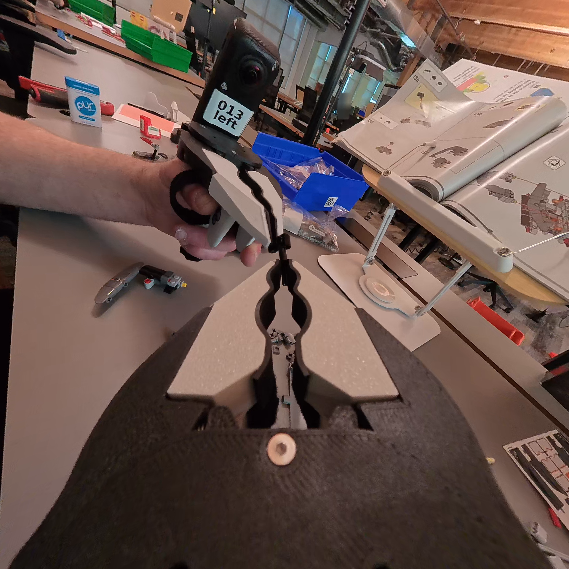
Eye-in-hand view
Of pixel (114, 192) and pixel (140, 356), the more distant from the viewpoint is pixel (114, 192).
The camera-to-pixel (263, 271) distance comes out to 12 centimetres.
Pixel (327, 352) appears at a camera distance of 8 centimetres.
